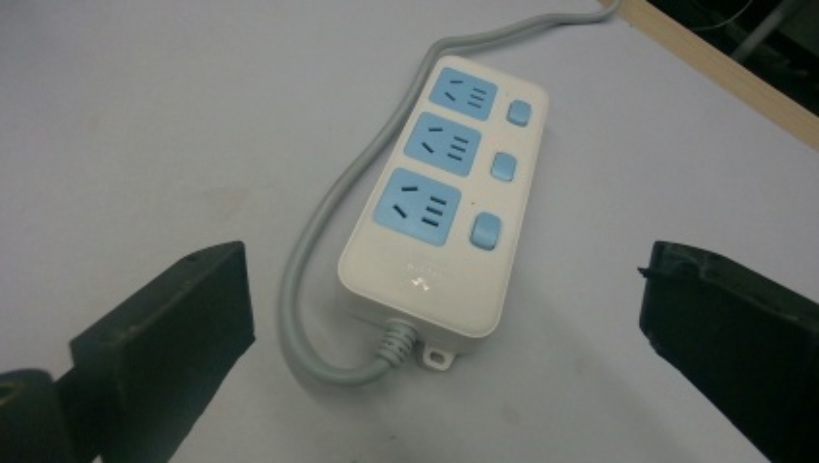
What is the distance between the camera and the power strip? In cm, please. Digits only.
19.8

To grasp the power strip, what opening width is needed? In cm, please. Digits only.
6.9

